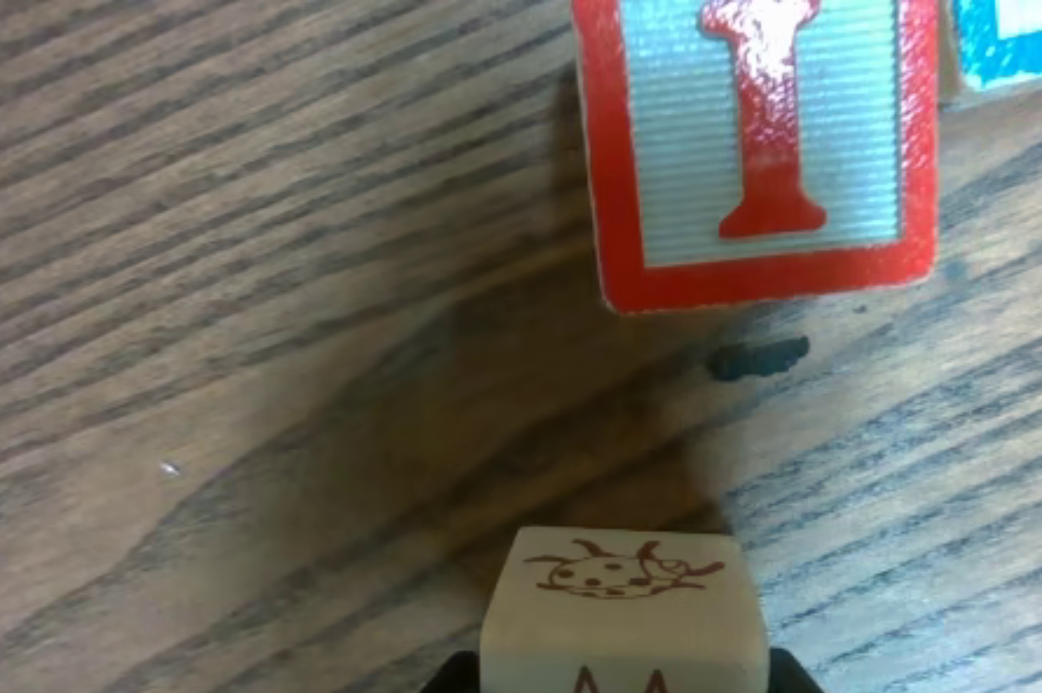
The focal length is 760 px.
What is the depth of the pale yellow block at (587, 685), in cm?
8.1
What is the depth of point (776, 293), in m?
0.067
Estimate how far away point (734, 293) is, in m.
0.067
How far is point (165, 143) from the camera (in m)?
0.095
